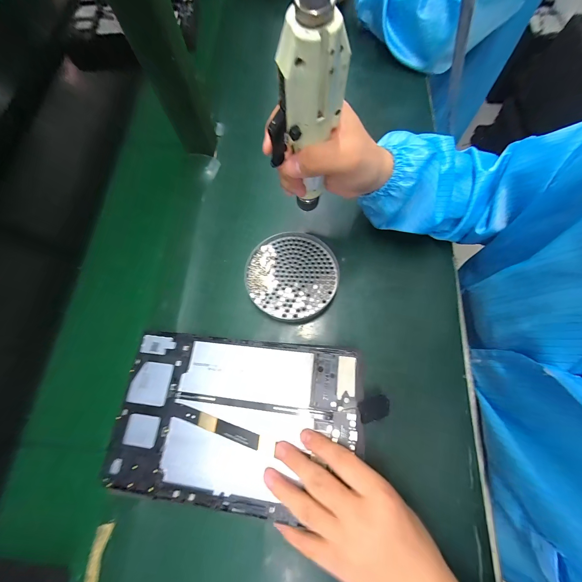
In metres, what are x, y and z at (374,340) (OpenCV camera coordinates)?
(0.101, 0.060, 0.304)

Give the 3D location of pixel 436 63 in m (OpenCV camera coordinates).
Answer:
(0.249, -0.390, 0.432)

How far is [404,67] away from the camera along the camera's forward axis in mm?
471

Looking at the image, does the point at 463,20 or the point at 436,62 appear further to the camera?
the point at 436,62

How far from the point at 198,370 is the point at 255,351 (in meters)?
0.064

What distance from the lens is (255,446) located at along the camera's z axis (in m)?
0.237

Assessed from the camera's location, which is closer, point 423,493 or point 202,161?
point 423,493

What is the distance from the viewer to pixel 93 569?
245mm

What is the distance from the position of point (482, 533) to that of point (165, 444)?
314 millimetres

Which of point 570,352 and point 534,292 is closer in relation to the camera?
point 570,352

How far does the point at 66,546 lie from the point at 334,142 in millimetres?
479

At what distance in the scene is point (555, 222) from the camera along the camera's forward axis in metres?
0.216

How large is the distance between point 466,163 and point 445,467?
1.067 feet

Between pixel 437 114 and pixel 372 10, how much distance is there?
0.320m

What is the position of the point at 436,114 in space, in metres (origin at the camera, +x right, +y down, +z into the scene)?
(0.380, -0.461, 0.655)

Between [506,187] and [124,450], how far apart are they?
0.466 m

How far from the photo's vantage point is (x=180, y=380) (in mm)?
265

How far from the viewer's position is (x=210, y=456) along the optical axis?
23.9cm

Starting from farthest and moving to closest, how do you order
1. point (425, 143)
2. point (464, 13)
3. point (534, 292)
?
point (464, 13)
point (425, 143)
point (534, 292)

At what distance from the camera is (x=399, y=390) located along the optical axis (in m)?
0.284

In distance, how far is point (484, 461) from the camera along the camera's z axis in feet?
0.846

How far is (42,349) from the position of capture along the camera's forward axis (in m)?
0.449

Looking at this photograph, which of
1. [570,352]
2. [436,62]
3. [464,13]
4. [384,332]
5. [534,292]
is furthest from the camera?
[436,62]
